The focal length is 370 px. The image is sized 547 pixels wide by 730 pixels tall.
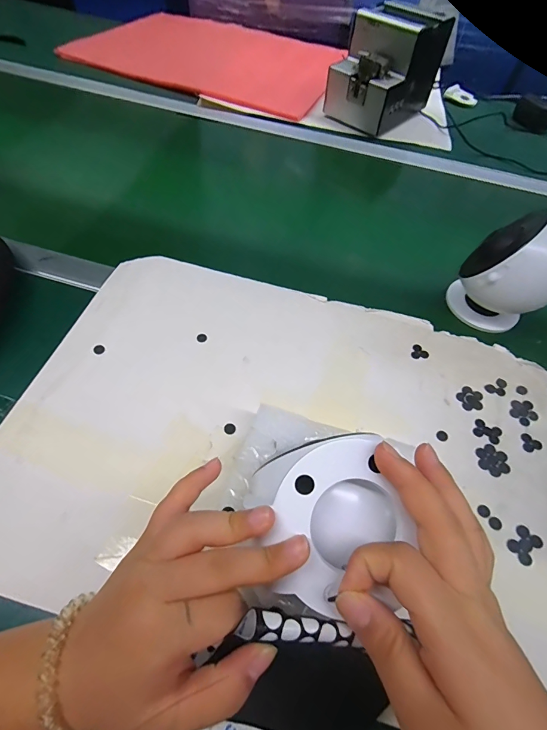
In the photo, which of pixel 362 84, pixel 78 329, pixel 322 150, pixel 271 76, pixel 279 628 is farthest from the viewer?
pixel 322 150

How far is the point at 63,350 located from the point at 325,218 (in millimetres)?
972

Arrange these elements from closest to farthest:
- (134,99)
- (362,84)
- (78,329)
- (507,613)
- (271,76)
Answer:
(507,613)
(78,329)
(362,84)
(134,99)
(271,76)

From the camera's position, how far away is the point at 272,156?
3.413 ft

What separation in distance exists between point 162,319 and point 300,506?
0.275 metres

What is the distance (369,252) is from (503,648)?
1.152 metres

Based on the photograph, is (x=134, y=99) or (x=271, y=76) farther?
(x=271, y=76)

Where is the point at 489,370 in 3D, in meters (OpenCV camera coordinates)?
(0.229, 0.006, 0.389)

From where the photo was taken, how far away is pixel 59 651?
0.181 m

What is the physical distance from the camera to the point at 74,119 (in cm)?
69.1

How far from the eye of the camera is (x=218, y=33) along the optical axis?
0.915 metres

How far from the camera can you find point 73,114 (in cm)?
69.6

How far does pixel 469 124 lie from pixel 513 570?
0.766 meters

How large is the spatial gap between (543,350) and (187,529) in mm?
970

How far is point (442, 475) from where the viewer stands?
0.608 feet

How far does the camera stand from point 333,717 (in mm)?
226

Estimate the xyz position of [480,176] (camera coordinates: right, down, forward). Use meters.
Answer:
(0.368, -0.335, 0.653)

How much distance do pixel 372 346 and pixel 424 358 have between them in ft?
0.186

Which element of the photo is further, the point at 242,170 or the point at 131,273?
the point at 242,170

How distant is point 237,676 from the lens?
0.538 ft

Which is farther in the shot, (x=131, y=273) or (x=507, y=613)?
(x=131, y=273)

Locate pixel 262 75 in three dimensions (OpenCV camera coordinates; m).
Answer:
(-0.024, -0.625, 0.796)

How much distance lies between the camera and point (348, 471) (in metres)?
0.191
